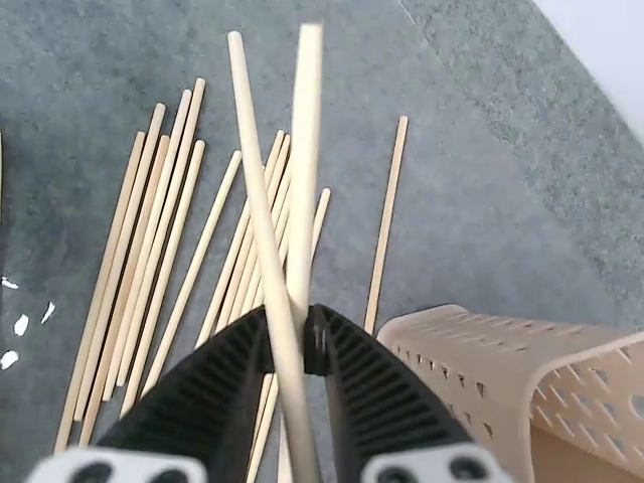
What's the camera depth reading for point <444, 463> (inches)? 2.9 in
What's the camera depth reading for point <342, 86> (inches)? 12.3 in
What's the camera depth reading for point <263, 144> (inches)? 11.7 in
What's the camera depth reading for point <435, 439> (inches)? 3.3 in
